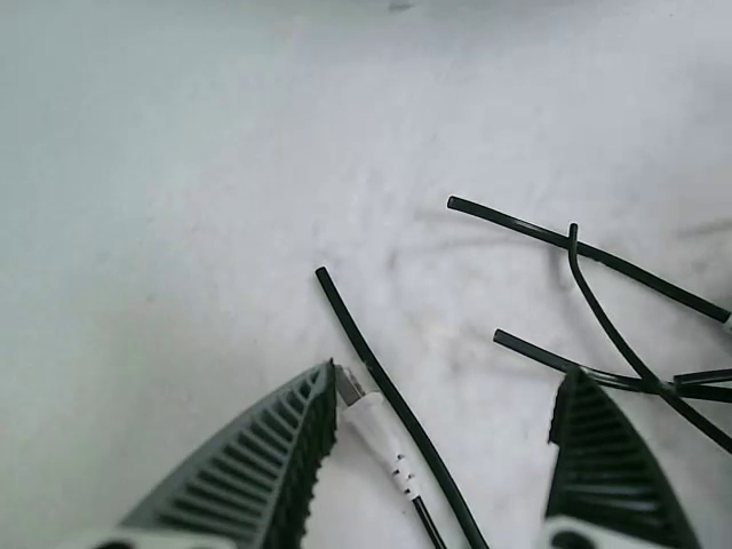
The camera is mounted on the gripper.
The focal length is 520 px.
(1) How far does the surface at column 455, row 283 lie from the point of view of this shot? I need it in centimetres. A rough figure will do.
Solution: about 23 cm
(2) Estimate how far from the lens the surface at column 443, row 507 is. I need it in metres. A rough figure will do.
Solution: about 0.18 m
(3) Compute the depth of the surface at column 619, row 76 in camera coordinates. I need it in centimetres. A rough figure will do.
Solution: about 28 cm
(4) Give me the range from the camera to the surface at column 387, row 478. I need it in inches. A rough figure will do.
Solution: about 7 in
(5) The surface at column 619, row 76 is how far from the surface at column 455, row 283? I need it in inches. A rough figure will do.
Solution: about 6 in
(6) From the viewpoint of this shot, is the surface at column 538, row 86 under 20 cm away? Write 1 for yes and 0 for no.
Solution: 0
